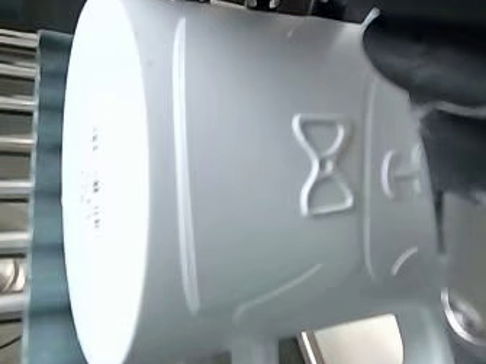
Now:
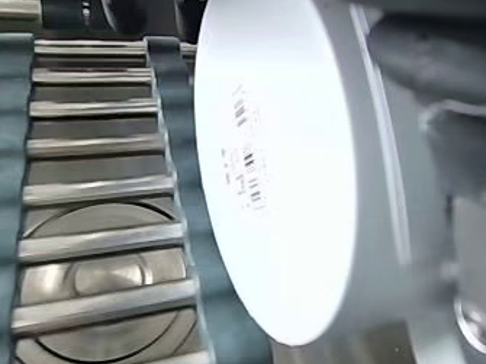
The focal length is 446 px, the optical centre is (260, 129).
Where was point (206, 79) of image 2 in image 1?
[76, 90]
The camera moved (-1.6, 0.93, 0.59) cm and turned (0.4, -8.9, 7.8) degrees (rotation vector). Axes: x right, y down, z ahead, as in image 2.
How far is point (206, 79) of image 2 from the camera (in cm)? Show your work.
In image 1: (76, 90)
Lens distortion: small
Without the rotation = (76, 90) rotated by (-0.4, 8.9, -7.8) degrees = (150, 114)
Shift in x = 150 − 206 = -56 px
Pixels from centre = 150 − 260 = -110 px
Depth = (focal length × move right − pixels from centre × move ahead) ÷ shift = (446 × (-1.6) − (-110) × 0.59) ÷ (-56) = (-713.6 − (-64.9)) ÷ (-56) = -648.7 ÷ (-56) = 11.6 cm
